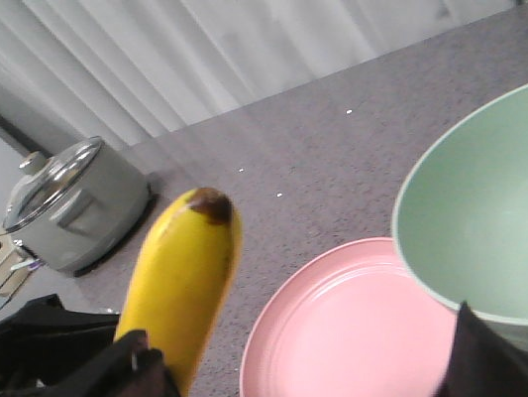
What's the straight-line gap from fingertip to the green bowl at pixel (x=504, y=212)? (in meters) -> 0.303 meters.
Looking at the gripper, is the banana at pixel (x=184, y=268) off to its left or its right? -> Left.
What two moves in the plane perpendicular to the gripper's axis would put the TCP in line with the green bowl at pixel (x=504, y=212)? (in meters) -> 0.155 meters right, then 0.050 meters down.
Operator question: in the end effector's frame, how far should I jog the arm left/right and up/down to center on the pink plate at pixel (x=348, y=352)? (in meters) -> 0.041 meters right, then 0.168 meters down.
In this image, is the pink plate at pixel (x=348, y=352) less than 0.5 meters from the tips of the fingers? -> Yes.
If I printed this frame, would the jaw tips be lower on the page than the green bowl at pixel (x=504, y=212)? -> Yes.
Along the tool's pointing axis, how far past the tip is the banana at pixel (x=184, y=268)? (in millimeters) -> 55 millimeters.
